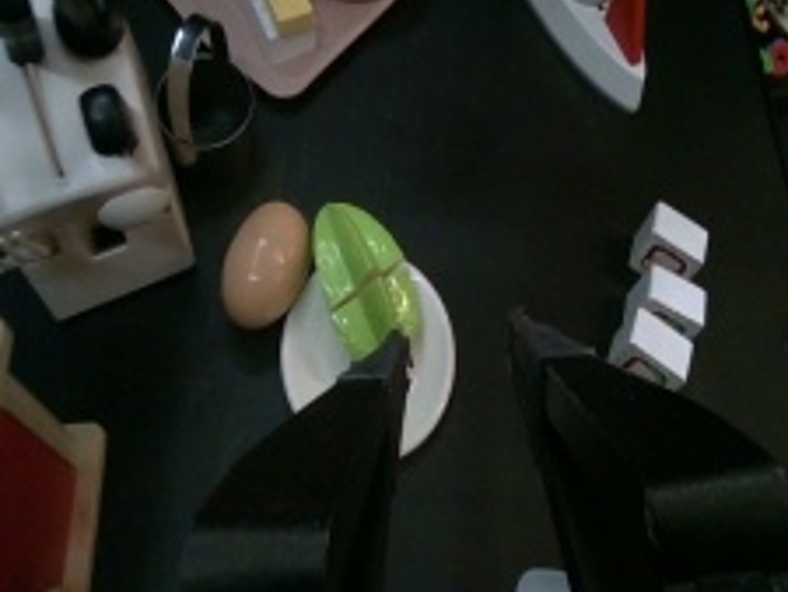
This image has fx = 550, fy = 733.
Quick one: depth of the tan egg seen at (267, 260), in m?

It's roughly 0.298 metres from the lens.

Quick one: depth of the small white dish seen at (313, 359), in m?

It's roughly 0.312 metres from the lens.

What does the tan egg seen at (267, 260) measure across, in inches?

I'd put it at 1.8 inches.

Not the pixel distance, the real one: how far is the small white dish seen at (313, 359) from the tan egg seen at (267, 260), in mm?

Straight line: 49 millimetres.

